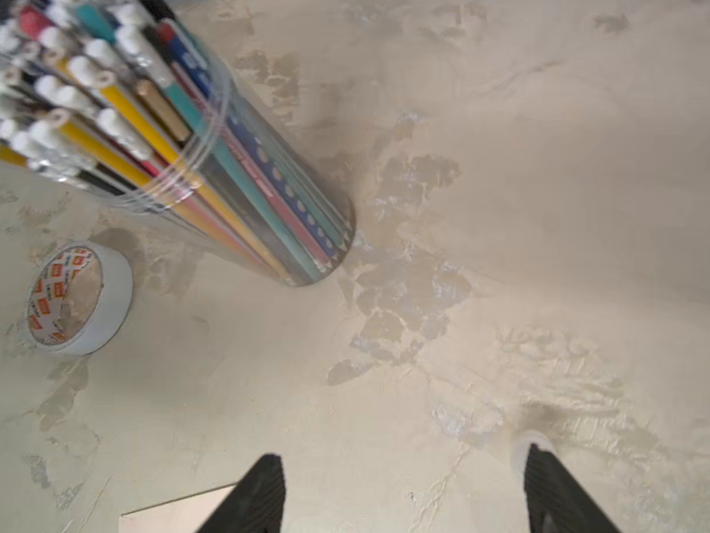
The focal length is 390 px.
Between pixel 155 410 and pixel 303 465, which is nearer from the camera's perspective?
pixel 303 465

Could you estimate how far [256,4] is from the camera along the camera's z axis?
0.411 metres

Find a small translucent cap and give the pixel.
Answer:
(526, 447)

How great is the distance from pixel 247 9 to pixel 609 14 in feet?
1.116

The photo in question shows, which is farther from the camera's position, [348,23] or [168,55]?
[348,23]

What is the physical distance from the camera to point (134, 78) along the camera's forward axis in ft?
0.466

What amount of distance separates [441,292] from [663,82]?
0.659 ft

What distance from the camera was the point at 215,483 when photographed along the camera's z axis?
0.965 feet

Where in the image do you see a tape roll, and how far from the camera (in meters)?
(81, 299), 0.395 meters

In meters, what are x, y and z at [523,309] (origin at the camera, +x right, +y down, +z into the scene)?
(0.108, 0.025, 0.239)

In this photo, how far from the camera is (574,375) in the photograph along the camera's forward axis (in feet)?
0.718

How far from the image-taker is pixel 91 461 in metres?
0.341

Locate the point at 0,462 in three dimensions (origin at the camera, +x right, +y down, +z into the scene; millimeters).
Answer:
(-293, 154, 377)

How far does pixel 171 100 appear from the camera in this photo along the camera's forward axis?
15.5cm

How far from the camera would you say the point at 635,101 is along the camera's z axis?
9.49 inches

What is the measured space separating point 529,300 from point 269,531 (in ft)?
0.657

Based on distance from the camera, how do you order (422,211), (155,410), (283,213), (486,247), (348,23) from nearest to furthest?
1. (283,213)
2. (486,247)
3. (422,211)
4. (155,410)
5. (348,23)

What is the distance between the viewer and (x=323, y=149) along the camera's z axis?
0.331 metres

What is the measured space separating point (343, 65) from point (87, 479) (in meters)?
0.373
